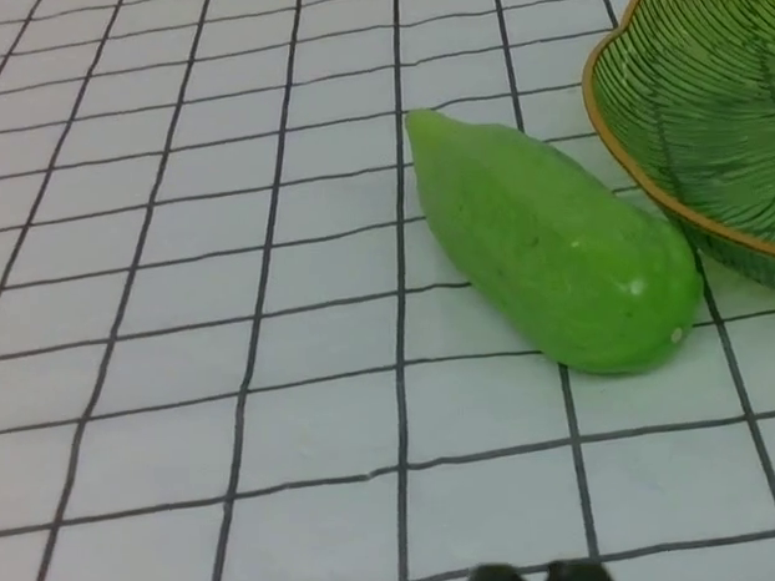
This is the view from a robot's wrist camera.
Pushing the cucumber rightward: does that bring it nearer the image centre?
No
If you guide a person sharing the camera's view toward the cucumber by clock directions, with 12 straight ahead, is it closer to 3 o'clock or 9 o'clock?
3 o'clock
